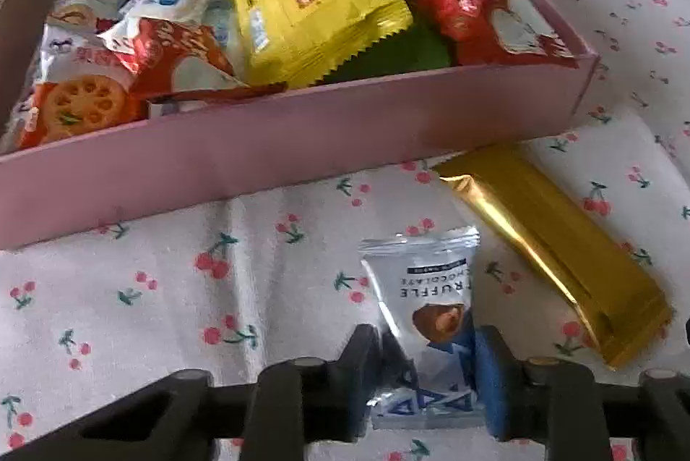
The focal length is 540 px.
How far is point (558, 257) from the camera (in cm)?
18.3
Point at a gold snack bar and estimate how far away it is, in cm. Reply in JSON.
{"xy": [619, 305], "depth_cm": 17.7}
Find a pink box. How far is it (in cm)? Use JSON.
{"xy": [77, 184], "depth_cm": 15.0}
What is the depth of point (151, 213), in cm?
17.6
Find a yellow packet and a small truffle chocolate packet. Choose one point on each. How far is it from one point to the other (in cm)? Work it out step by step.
Yellow packet: at (306, 1), depth ≈ 17.3 cm
Small truffle chocolate packet: at (419, 276), depth ≈ 14.5 cm
Difference across the image ≈ 9.8 cm
Depth difference = 17.3 - 14.5 = 2.8 cm
Distance = √(difference across the image² + depth difference²) = √(9.8² + 2.8²) = 10.2 cm
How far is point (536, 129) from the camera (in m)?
0.227
